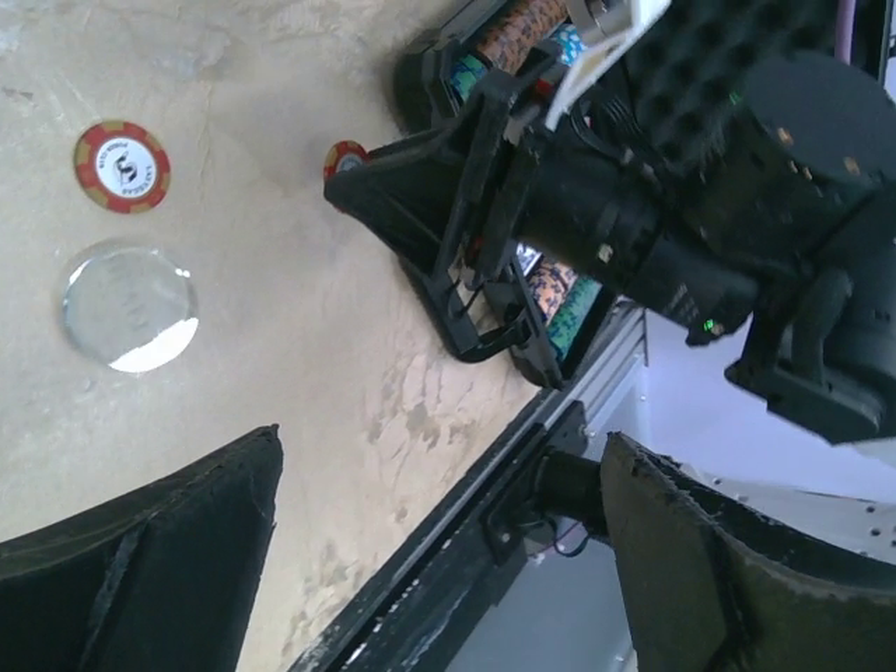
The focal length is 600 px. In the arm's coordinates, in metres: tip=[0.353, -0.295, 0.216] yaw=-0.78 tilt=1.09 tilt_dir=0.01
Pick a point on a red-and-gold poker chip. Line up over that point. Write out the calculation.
Red-and-gold poker chip: at (121, 157)
Spot straight below the gripper: (88, 351)
Gap right in the picture: about 0.018 m
Gap up in the picture: about 0.085 m
Picture right, in the arm's axes = (cos(yaw), sin(yaw)) = (cos(-0.78), sin(-0.78)) = (0.711, -0.703)
Picture up, in the arm's axes = (-sin(yaw), cos(yaw)) = (0.703, 0.711)
Move = gap right * picture right + gap up * picture up = 0.018 * (0.711, -0.703) + 0.085 * (0.703, 0.711) = (0.073, 0.048) m
New position = tip + move = (0.353, -0.295) + (0.073, 0.048) = (0.426, -0.247) m
Length of the move = sqrt(0.073^2 + 0.048^2) = 0.087 m
Already lined up (within 0.02 m)? 0.087 >= 0.02, so no
